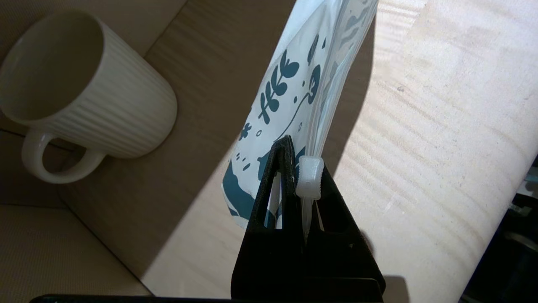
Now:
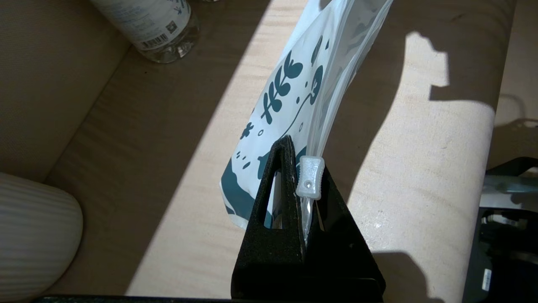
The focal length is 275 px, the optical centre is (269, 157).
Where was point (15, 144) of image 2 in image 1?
[124, 24]
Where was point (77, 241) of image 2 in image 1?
[173, 121]
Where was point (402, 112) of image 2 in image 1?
[494, 61]
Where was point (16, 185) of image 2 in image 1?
[139, 57]
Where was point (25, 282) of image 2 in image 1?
[137, 142]
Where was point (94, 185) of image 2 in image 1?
[186, 78]
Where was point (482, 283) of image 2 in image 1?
hidden
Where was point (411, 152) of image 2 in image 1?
[493, 98]
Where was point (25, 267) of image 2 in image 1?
[141, 129]
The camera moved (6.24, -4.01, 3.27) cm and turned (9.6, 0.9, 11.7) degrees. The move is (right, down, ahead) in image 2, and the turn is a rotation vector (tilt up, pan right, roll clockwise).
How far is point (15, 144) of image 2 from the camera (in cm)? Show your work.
Match in image 1: (124, 24)
Lens distortion: small
Without the rotation = (124, 24) rotated by (-9.6, -0.9, -11.7) degrees = (108, 106)
Parallax in x = 108 - 15 = 93 px
Pixels from centre = 108 - 269 = -161 px
Depth = (focal length * move right - pixels from centre * move ahead) / parallax = (275 * 6.24 - (-161) * 3.27) / 93 = (1716 - (-526.47)) / 93 = 2242.47 / 93 = 24.1 cm
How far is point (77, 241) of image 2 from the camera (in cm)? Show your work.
Match in image 1: (173, 121)
Lens distortion: small
Without the rotation = (173, 121) rotated by (-9.6, -0.9, -11.7) degrees = (168, 188)
Parallax in x = 168 - 77 = 91 px
Pixels from centre = 168 - 269 = -101 px
Depth = (focal length * move right - pixels from centre * move ahead) / parallax = (275 * 6.24 - (-101) * 3.27) / 91 = (1716 - (-330.27)) / 91 = 2046.27 / 91 = 22.5 cm
